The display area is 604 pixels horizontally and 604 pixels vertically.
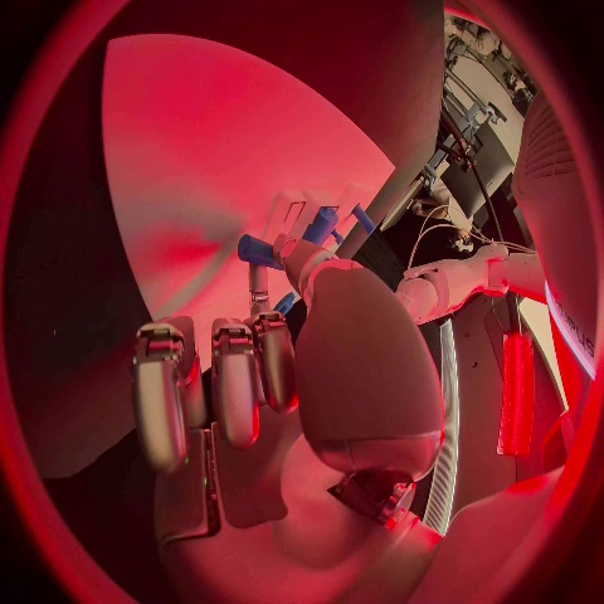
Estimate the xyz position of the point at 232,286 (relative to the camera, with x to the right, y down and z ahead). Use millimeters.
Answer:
(-66, -12, 167)

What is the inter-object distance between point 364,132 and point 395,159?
0.552 feet

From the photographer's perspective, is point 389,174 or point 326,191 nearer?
point 326,191

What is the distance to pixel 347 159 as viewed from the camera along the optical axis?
140mm

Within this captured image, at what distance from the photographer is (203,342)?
20.7 cm

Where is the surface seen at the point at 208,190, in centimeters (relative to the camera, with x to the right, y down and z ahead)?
(-4.7, -4.7, 7.6)

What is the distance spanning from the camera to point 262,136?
0.242 feet

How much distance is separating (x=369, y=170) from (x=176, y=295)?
0.24 m

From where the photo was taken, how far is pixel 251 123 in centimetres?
6.4

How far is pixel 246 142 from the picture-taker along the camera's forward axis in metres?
0.07

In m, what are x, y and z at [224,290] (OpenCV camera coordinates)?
(-0.072, -0.009, 0.161)

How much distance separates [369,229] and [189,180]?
0.775 feet

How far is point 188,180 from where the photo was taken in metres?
0.06

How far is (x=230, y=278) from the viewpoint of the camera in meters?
0.15

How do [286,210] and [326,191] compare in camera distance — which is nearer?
[286,210]

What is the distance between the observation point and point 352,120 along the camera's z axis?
104 millimetres

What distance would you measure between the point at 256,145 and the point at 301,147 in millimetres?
37

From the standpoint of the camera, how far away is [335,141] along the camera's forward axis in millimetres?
111

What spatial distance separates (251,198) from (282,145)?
0.113ft

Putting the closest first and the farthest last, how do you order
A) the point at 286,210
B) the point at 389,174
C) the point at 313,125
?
the point at 313,125 → the point at 286,210 → the point at 389,174

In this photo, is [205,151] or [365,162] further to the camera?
[365,162]

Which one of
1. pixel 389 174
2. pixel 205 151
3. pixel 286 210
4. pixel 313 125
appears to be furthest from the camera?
pixel 389 174

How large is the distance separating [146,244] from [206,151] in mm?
50
